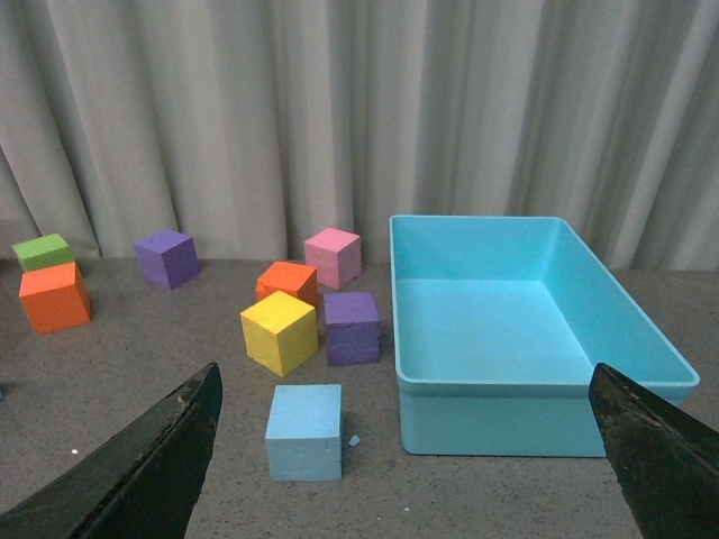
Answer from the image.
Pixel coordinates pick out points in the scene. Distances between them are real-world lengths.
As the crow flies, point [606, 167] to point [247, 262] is 57.2 cm.
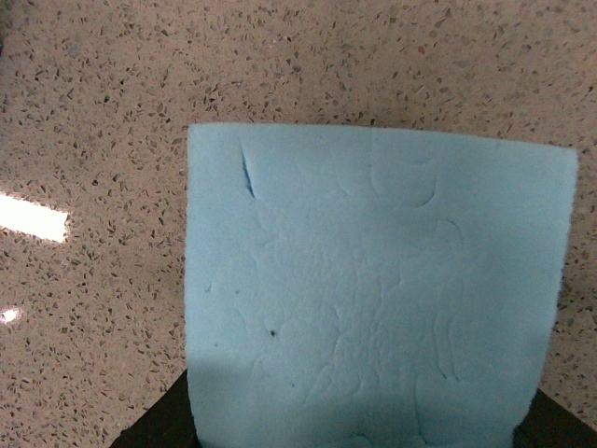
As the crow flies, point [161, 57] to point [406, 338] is 13.6 cm.
